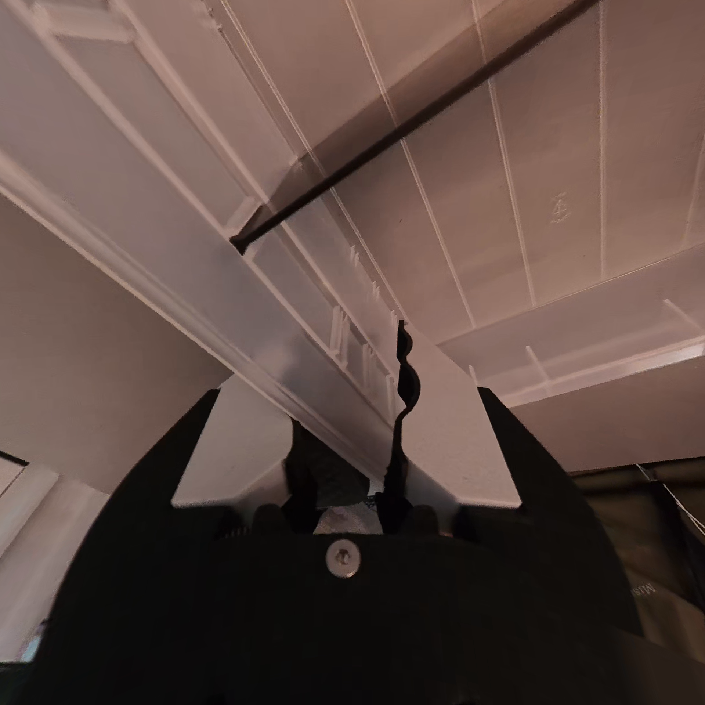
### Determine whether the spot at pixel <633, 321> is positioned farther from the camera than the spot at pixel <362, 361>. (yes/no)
Yes

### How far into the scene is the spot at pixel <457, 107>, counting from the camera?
11.4 centimetres

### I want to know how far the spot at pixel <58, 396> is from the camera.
24.6 centimetres

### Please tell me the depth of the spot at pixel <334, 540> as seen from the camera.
5.2 centimetres

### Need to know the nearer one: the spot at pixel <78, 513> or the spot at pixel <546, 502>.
The spot at pixel <546, 502>

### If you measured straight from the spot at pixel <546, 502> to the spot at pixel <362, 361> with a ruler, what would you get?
8.3 centimetres

